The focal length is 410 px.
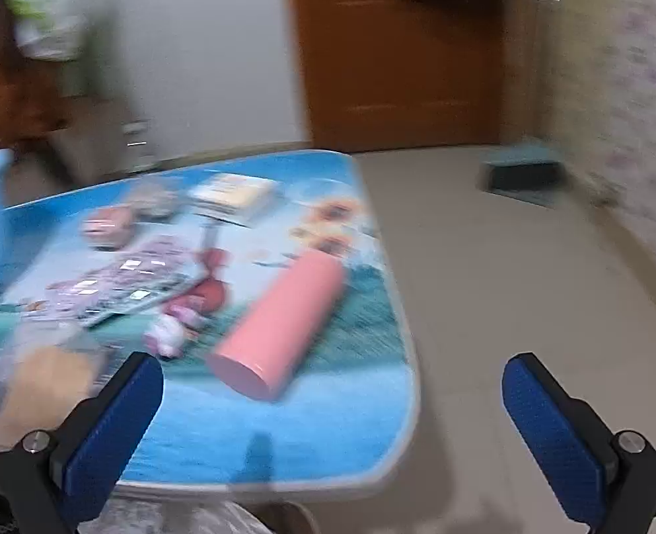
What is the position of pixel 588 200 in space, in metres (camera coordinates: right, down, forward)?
(0.893, -0.209, 1.162)

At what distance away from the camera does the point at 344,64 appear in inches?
57.25

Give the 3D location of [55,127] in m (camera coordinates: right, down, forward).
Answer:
(-0.920, -0.447, 1.073)

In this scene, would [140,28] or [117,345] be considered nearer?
[117,345]

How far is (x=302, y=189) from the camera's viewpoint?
14.41 inches

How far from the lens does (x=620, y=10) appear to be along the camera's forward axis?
749 mm

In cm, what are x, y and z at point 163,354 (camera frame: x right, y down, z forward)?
(-9.3, 5.1, 21.3)

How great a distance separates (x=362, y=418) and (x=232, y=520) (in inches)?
6.33

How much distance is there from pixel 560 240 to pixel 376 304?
1119 mm

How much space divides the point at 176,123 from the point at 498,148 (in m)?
1.435

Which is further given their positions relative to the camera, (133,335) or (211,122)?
(211,122)

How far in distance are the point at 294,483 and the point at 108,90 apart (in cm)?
158.4

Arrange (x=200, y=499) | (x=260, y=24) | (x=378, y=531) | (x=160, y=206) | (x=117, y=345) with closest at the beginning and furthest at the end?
1. (x=200, y=499)
2. (x=117, y=345)
3. (x=160, y=206)
4. (x=378, y=531)
5. (x=260, y=24)

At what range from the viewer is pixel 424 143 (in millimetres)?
1675

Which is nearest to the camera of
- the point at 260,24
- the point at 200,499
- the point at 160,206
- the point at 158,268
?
the point at 200,499

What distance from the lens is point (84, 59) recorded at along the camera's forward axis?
1138 mm

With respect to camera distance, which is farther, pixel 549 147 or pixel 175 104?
pixel 175 104

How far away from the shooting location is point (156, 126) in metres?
1.607

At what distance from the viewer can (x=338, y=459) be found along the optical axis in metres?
0.162

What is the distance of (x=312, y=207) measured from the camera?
1.103ft

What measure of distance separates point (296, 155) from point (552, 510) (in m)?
0.723

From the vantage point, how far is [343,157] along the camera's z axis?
16.45 inches

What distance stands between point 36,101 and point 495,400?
149.6 centimetres
